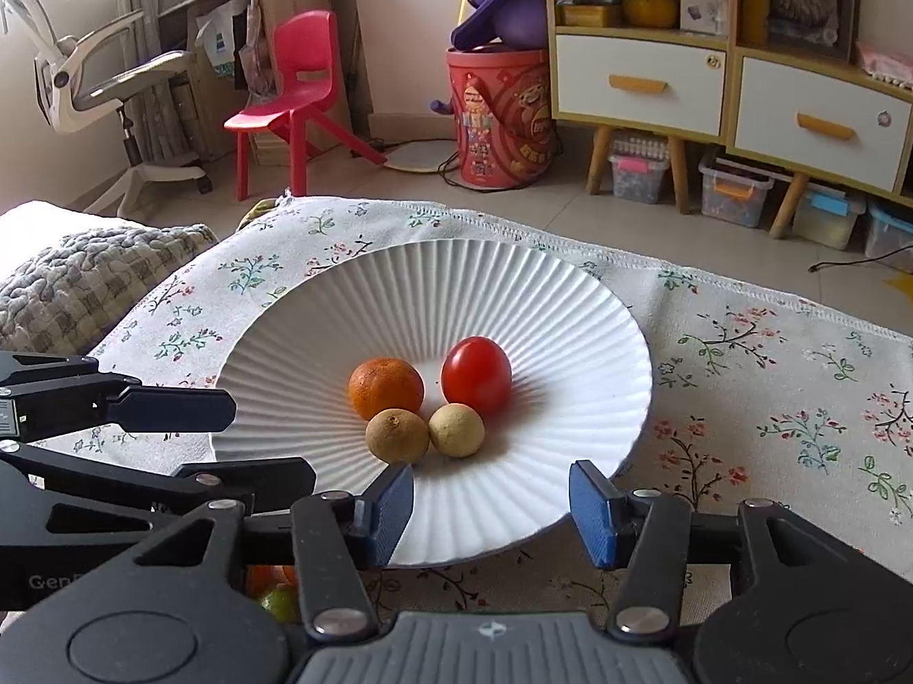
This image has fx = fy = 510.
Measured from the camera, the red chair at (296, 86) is 1.28 metres away.
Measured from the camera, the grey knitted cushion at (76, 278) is 0.34 metres away.
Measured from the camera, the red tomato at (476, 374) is 0.23 metres away.
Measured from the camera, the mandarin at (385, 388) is 0.23 metres away.
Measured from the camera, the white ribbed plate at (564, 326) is 0.26 metres away.
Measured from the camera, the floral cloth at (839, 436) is 0.23 metres away.
